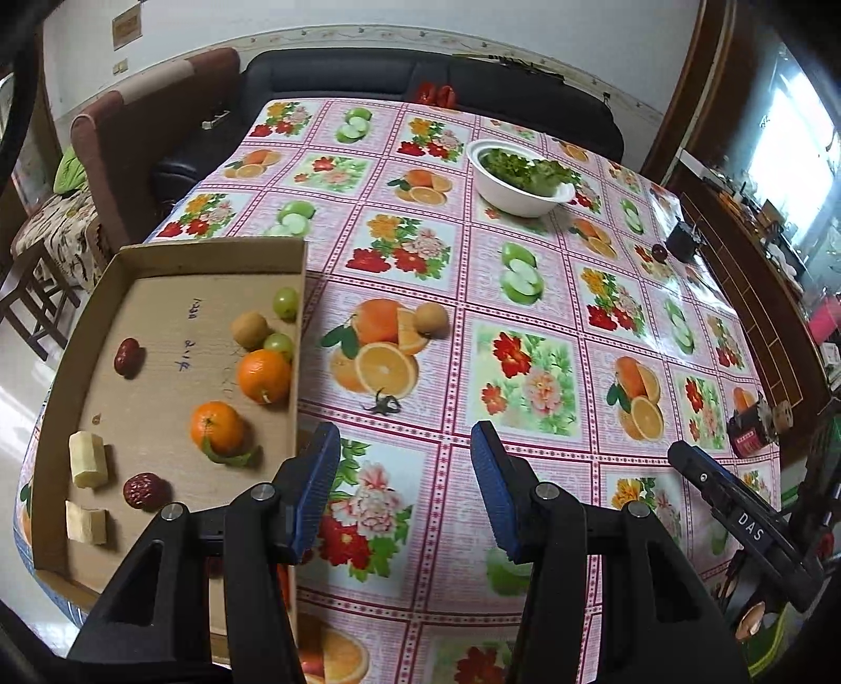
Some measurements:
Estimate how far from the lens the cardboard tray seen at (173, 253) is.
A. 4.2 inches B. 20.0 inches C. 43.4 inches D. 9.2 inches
D
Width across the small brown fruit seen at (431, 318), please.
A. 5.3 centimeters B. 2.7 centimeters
B
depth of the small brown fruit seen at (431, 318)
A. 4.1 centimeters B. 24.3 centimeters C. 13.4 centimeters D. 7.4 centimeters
B
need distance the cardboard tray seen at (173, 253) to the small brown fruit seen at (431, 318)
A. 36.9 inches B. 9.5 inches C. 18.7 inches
B
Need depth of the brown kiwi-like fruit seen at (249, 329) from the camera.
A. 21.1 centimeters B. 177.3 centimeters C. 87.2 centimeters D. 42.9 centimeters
A
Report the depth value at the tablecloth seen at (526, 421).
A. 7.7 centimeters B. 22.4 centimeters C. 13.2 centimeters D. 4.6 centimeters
B
